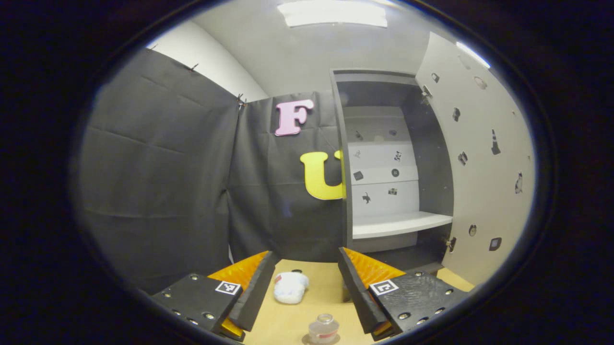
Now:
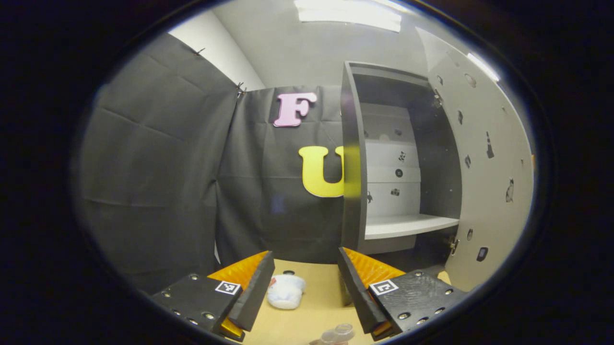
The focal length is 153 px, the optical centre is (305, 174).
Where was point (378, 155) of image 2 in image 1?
[373, 156]
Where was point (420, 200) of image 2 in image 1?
[419, 197]
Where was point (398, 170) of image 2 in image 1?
[394, 170]
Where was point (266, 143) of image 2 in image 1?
[270, 152]
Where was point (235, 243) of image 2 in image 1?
[247, 246]
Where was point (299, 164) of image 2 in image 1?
[301, 170]
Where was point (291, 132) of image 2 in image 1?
[292, 140]
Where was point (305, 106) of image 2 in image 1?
[303, 113]
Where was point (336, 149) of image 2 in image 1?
[335, 153]
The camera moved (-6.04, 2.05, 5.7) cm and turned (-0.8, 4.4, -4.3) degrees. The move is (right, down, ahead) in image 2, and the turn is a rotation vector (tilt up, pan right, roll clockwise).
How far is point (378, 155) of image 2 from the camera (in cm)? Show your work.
Match in image 1: (373, 156)
Lens distortion: too large to triangulate
Estimated depth ≈ 68.0 cm
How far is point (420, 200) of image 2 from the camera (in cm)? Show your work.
Match in image 1: (419, 197)
Lens distortion: too large to triangulate
Estimated depth ≈ 59.8 cm
